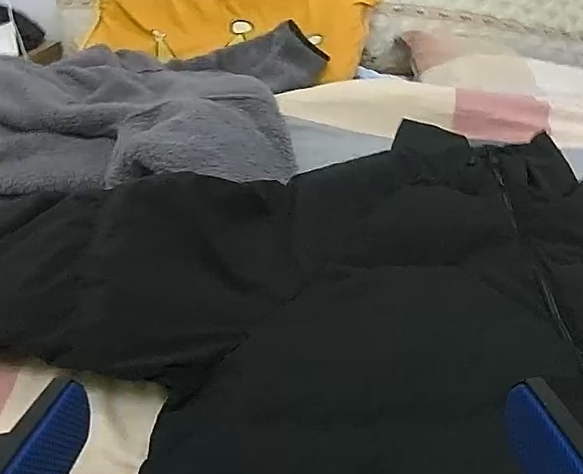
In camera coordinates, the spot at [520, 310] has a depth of 0.33 metres.
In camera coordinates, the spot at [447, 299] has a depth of 0.34 metres.
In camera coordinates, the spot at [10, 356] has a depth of 0.31 metres.
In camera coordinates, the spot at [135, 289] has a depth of 0.32 metres.
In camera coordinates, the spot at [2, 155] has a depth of 0.51 metres.
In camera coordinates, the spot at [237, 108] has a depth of 0.55 metres.
